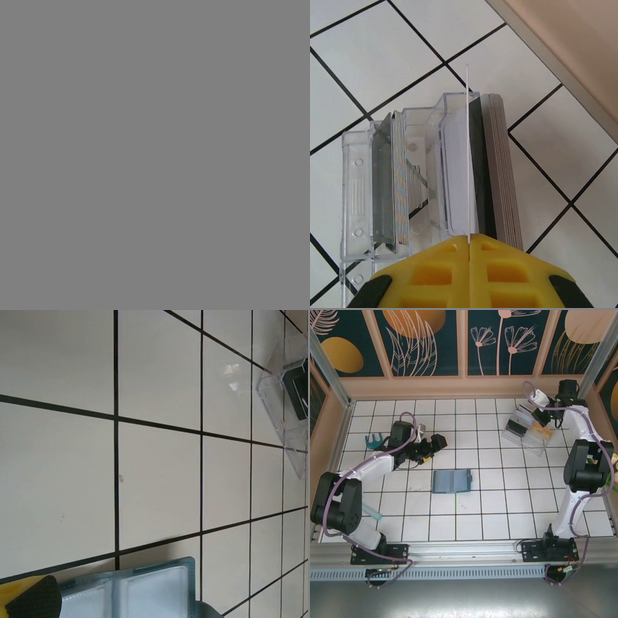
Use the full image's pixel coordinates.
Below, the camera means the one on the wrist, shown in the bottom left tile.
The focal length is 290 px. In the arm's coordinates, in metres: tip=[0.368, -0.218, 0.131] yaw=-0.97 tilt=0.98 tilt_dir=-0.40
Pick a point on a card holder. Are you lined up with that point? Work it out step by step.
Card holder: at (125, 614)
Going straight down, the gripper lands at: (37, 543)
Offset right in the image: about 0.052 m
Offset up in the image: about -0.056 m
Image right, in the arm's axes = (cos(yaw), sin(yaw)) = (cos(-0.97), sin(-0.97)) = (0.565, -0.825)
Image up, in the arm's axes = (-sin(yaw), cos(yaw)) = (0.825, 0.565)
Move = offset right * image right + offset up * image up = 0.052 * (0.565, -0.825) + (-0.056) * (0.825, 0.565) = (-0.017, -0.075) m
New position = tip + move = (0.368, -0.218) + (-0.017, -0.075) = (0.351, -0.293) m
Distance to move = sqrt((-0.017)^2 + (-0.075)^2) = 0.077 m
Lined up (within 0.02 m)? 0.077 >= 0.02, so no
